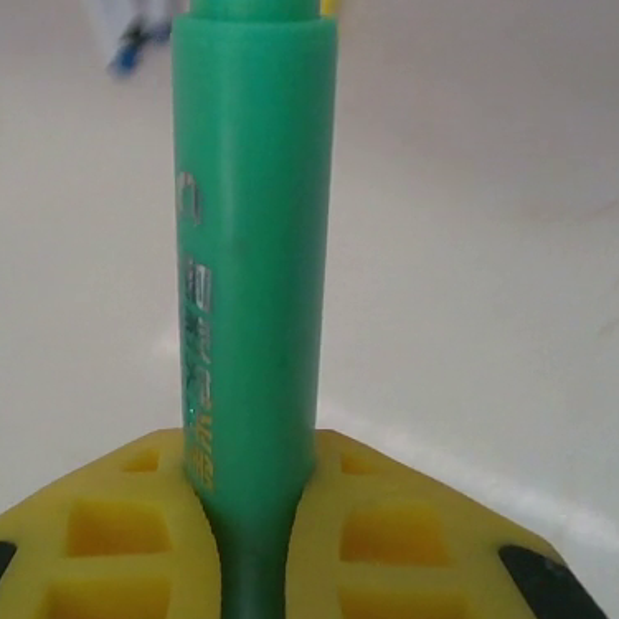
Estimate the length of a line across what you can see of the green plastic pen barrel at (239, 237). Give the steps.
True size ≈ 1.5 cm
Endpoints: (177, 237), (324, 237)
Size in pixels = 324 - 177 = 147 px
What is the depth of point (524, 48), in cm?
19.3
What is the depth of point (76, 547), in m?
0.06
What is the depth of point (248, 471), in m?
0.07
